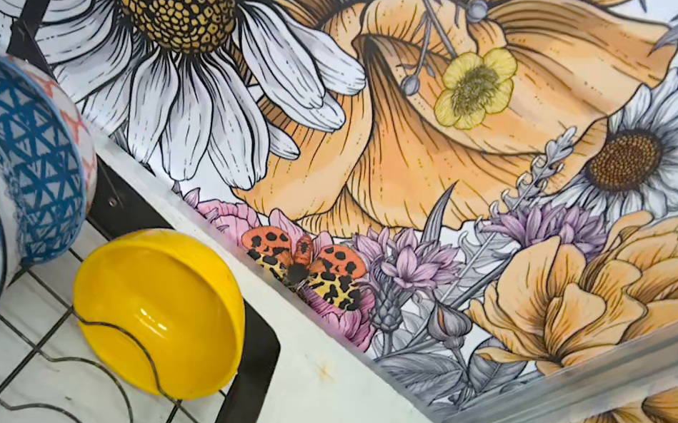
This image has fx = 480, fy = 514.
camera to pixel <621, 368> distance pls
around 0.564 meters
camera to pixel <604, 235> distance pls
around 0.505 meters
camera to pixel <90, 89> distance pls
around 0.436 meters
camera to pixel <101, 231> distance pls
around 0.328 meters
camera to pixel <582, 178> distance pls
around 0.475 meters
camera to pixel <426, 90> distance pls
around 0.436 meters
